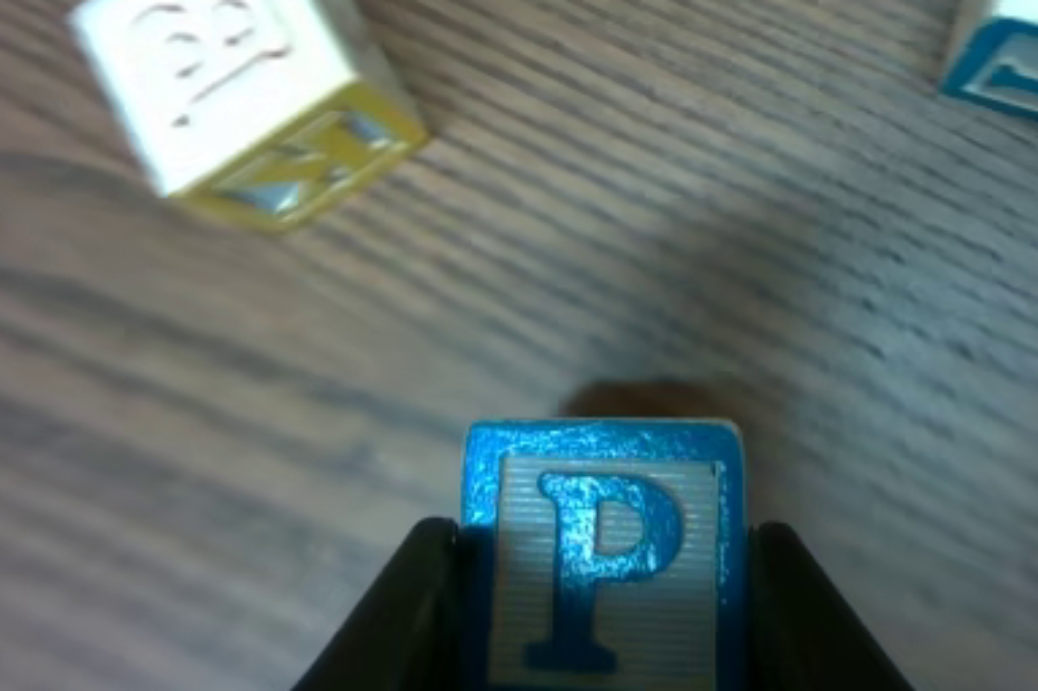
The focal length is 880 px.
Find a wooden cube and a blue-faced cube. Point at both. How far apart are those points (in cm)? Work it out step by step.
Wooden cube: pixel (239, 60), depth ≈ 11.2 cm
Blue-faced cube: pixel (605, 518), depth ≈ 8.7 cm
Difference across the image ≈ 7.0 cm
Depth difference = 11.2 − 8.7 = 2.5 cm
Straight-line distance = √(difference across the image² + depth difference²) = √(7.0² + 2.5²) = 7.4 cm
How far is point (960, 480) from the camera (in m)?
0.125
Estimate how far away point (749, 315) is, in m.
0.131
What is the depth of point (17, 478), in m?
0.140
